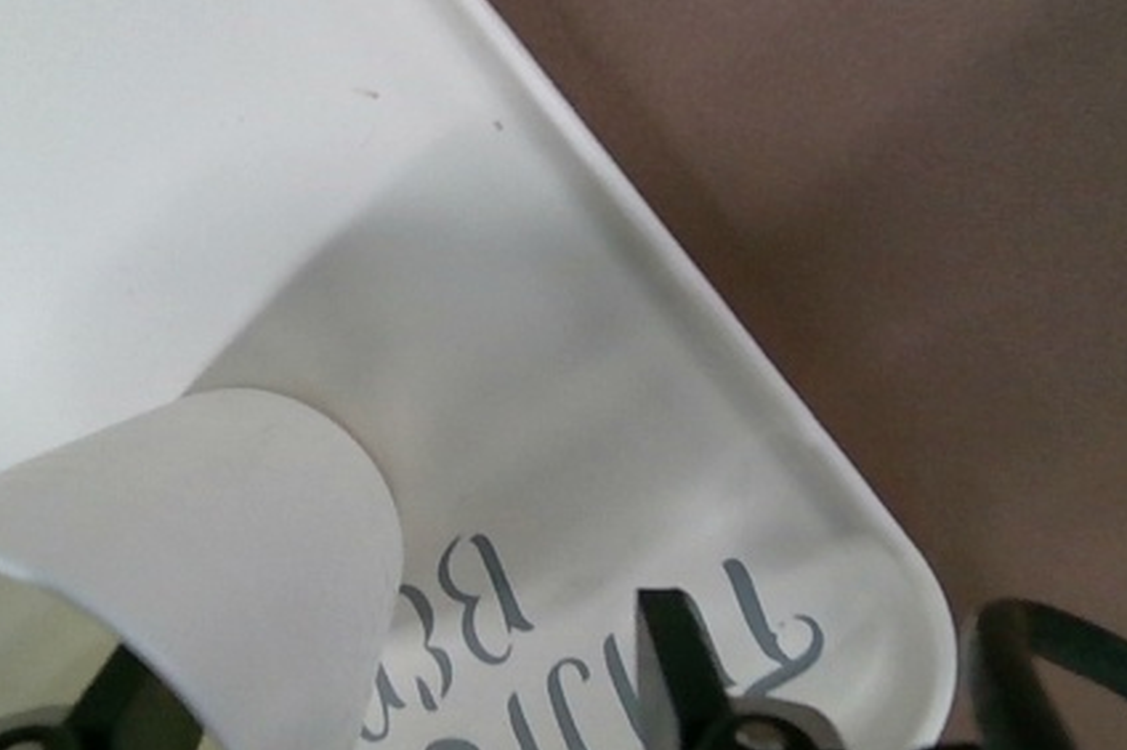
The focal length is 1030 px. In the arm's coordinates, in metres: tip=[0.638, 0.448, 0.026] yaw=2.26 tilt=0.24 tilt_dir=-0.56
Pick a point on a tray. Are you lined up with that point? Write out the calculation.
Tray: pixel (144, 110)
Spot straight below the gripper: (416, 628)
Error right in the image ≈ -0.055 m
Error up in the image ≈ 0.081 m
Image right, in the arm's axes = (cos(yaw), sin(yaw)) = (cos(2.26), sin(2.26)) = (-0.636, 0.772)
Image up, in the arm's axes = (-sin(yaw), cos(yaw)) = (-0.772, -0.636)
Move = error right * image right + error up * image up = -0.055 * (-0.636, 0.772) + 0.081 * (-0.772, -0.636) = (-0.028, -0.094) m
New position = tip + move = (0.638, 0.448) + (-0.028, -0.094) = (0.610, 0.354) m
Length of the move = sqrt((-0.028)^2 + (-0.094)^2) = 0.098 m
Lined up (within 0.02 m)? 0.098 >= 0.02, so no
